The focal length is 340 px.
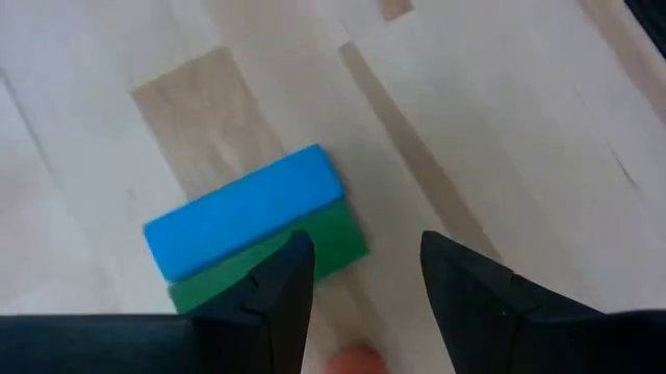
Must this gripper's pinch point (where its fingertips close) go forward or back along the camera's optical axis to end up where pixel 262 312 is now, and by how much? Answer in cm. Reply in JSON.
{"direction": "back", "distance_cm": 5.1}

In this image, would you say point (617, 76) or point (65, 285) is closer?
point (65, 285)

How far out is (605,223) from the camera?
0.153 meters

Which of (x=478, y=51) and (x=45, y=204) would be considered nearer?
(x=45, y=204)

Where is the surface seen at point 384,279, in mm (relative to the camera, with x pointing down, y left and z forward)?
(38, -21, 144)

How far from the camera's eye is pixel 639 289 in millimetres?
151

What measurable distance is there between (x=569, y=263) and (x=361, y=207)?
0.320ft

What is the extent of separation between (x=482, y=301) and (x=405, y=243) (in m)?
0.077

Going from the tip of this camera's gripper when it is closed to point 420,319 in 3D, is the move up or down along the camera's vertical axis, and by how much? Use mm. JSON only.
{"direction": "down", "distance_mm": 36}

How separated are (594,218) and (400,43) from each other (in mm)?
121

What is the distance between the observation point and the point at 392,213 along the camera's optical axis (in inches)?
5.81

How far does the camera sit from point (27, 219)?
0.449ft

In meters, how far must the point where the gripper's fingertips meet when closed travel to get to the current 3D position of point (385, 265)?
0.039

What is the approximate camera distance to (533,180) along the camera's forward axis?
0.154 meters

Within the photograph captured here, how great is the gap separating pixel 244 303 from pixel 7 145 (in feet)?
0.490

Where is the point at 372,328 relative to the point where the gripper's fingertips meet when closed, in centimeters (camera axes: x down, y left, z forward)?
(3.9, -0.5, 3.2)

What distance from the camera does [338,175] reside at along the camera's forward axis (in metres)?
0.148

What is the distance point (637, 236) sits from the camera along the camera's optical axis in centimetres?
15.4

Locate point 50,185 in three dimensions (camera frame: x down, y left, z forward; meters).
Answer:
(-0.002, 0.119, 0.139)

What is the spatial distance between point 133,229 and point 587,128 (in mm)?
210

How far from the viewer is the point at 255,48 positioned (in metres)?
0.152

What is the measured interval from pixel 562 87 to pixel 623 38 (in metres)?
0.043

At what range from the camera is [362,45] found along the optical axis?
0.512ft

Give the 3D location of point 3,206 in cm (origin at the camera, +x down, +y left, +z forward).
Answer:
(0.7, 13.6, 13.7)

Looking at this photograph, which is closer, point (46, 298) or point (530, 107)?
point (46, 298)
